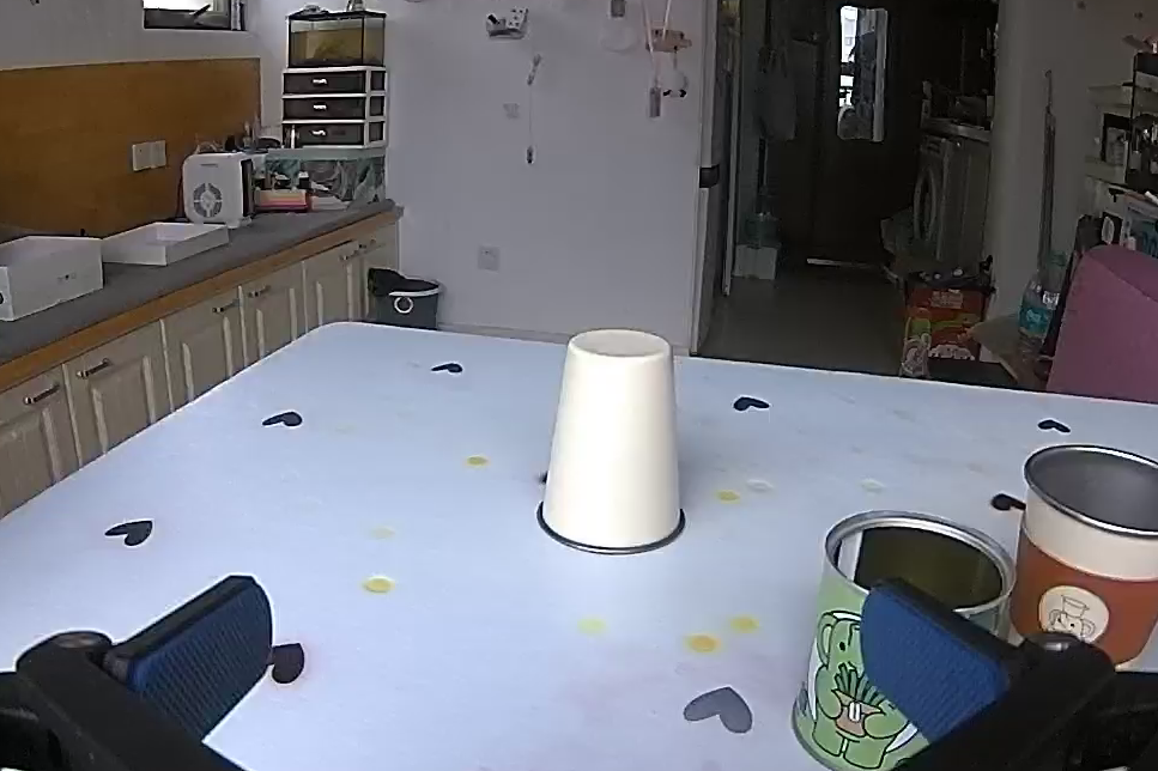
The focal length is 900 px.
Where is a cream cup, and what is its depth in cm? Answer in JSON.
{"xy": [611, 441], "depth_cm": 45.1}
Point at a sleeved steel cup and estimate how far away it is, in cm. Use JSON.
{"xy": [1108, 546], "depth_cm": 28.1}
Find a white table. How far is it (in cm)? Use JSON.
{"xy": [449, 678], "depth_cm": 36.0}
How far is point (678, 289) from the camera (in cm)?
294.8
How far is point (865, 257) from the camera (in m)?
4.600
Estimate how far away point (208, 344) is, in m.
2.076
